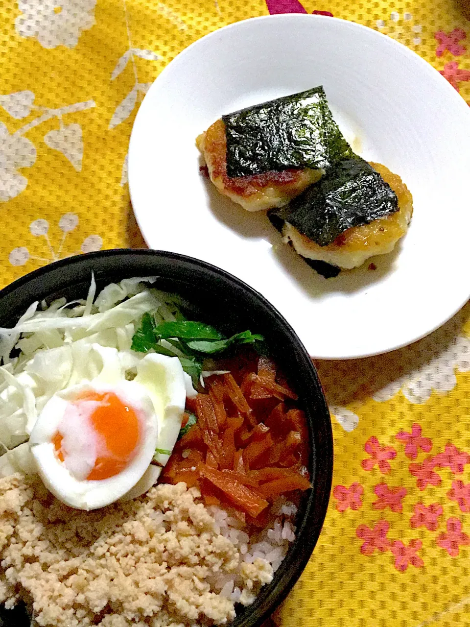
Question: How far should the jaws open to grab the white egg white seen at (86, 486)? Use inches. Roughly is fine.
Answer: 2

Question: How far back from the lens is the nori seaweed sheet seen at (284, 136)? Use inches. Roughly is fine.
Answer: 16

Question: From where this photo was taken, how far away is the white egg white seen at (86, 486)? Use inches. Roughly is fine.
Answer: 12

